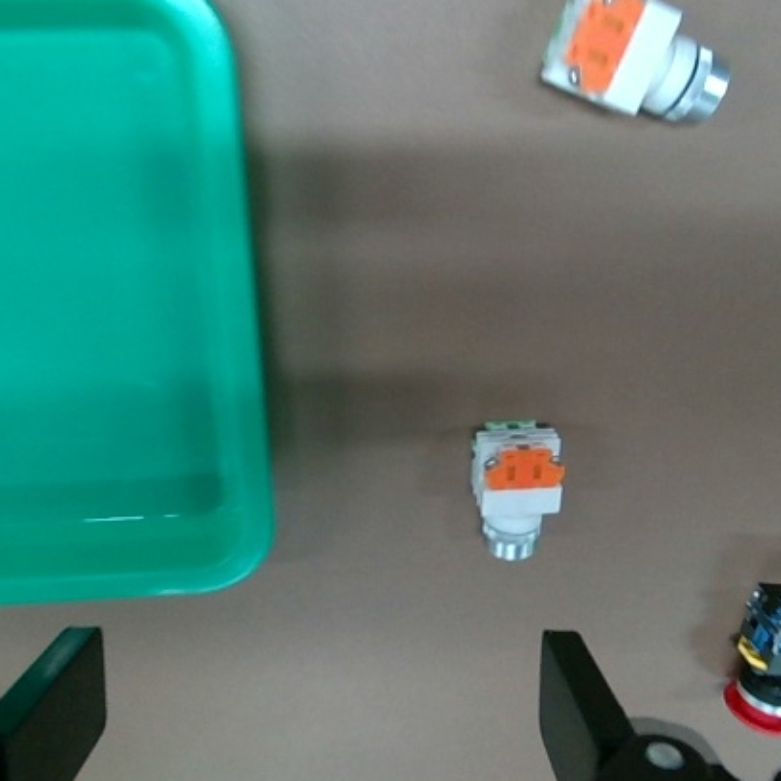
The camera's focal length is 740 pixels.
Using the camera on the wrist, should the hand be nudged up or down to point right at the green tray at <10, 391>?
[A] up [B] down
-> A
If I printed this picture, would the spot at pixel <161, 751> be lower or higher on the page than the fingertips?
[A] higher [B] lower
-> B
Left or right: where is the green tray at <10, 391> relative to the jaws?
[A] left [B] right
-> A
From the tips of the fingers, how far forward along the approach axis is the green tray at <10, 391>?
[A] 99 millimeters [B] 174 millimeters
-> B
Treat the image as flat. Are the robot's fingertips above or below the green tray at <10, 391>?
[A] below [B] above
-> A
